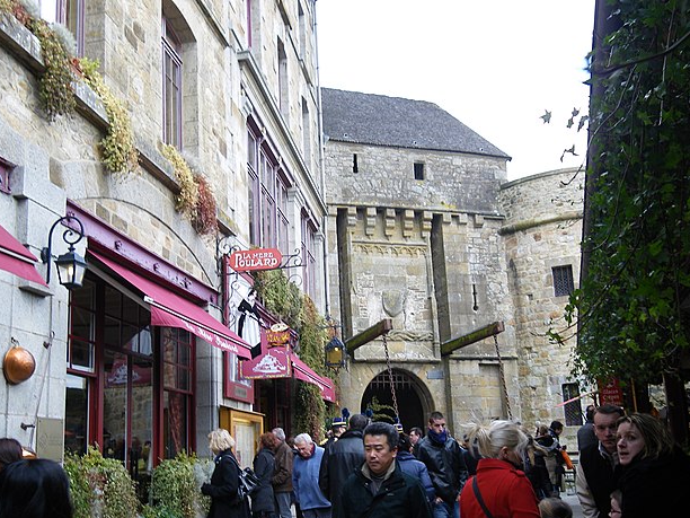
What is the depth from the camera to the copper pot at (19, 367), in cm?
526.2
